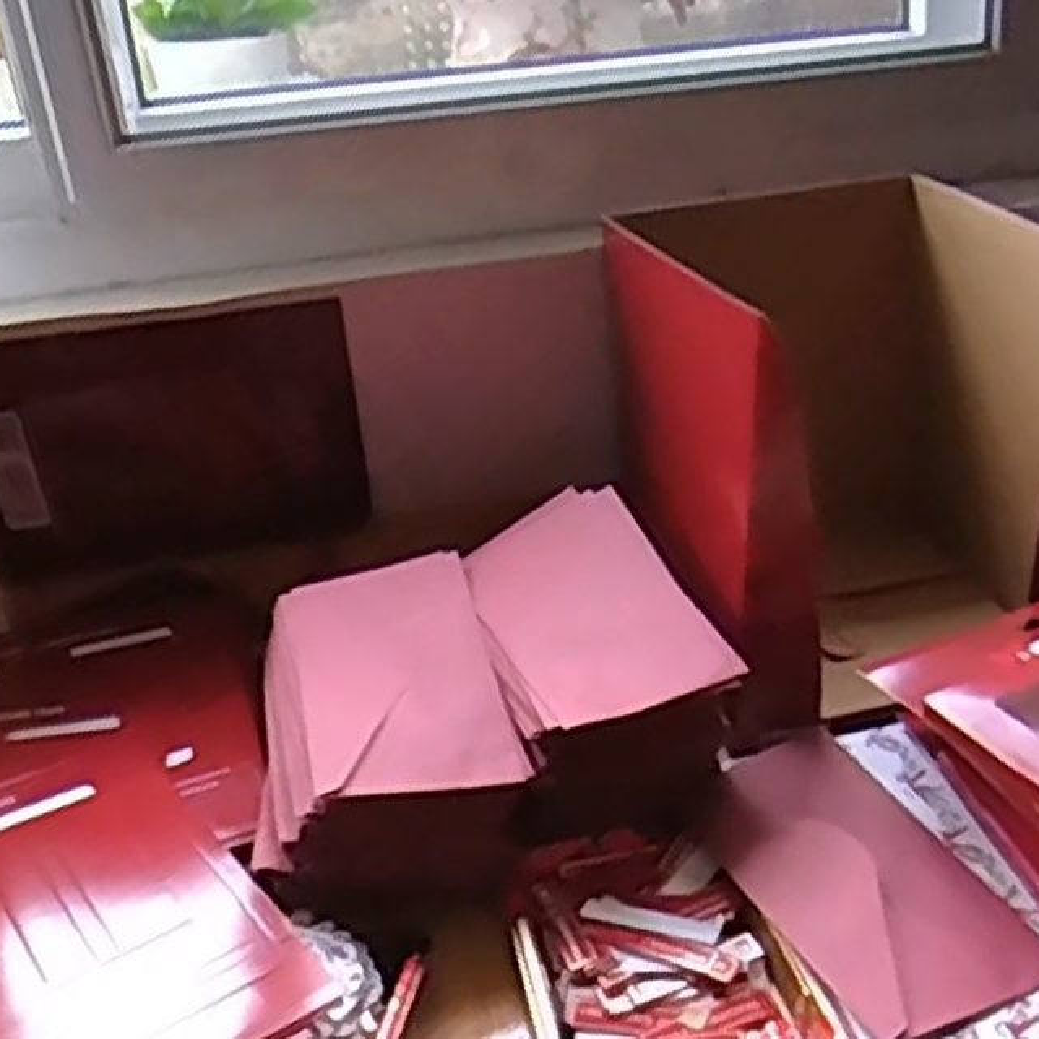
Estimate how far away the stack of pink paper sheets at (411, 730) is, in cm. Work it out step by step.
Edges: (387, 566), (387, 959)
Physical size ≈ 19.2 cm
Size in the image = 959 − 566 = 393 px
Focal length ≈ 1290 px
Distance from the camera = focal length × physical size ÷ size in the image = 1290 × 19.2 ÷ 393 = 63.0 cm
